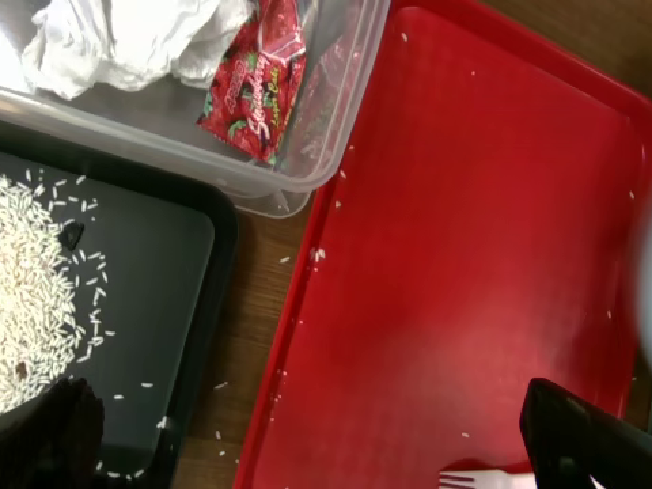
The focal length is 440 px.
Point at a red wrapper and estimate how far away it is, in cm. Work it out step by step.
Pixel: (258, 75)
Edges: (221, 60), (298, 89)
Apparent size = √((298 - 221)² + (89 - 60)²) = 82 px
Real size ≈ 5.0 cm
Distance from the camera = focal length × real size / apparent size = 440 × 5.0 / 82 = 26.8 cm
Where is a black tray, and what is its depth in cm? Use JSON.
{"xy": [165, 230], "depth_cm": 26.8}
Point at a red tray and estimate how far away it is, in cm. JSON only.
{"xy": [505, 163], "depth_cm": 34.5}
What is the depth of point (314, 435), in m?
0.290
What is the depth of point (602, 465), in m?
0.069
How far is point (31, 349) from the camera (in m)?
0.243
